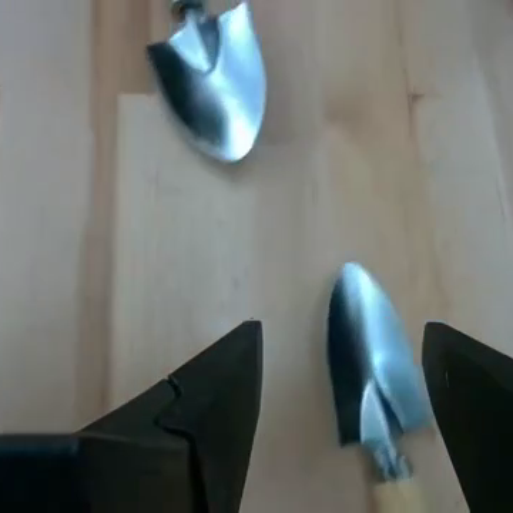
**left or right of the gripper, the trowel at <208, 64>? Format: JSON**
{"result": "left"}

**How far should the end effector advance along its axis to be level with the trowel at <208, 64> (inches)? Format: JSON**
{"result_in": 4.3}

